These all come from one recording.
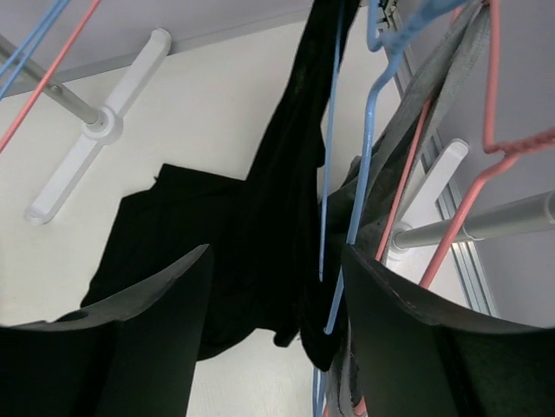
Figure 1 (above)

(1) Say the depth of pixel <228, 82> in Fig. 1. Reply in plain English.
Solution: Around 57.1cm.
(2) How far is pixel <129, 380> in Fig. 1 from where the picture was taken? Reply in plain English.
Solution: I'd say 6.8cm.
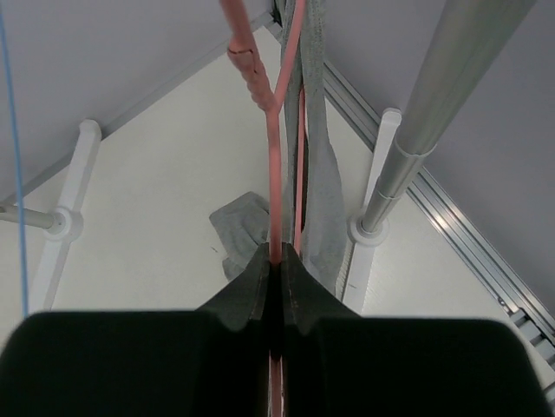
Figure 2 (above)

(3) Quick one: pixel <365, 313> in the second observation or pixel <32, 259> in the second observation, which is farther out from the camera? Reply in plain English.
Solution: The more distant is pixel <32, 259> in the second observation.
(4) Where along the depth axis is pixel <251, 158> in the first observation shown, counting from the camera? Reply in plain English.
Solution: Around 55.0cm.
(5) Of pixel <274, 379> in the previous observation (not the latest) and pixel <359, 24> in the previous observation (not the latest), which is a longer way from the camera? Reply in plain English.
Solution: Pixel <359, 24> in the previous observation (not the latest), it's more distant.
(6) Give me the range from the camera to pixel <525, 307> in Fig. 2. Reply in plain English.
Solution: Maybe 47.7cm.
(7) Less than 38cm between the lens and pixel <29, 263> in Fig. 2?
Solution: No.
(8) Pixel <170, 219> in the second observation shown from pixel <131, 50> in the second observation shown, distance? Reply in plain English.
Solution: Roughly 27.5cm.
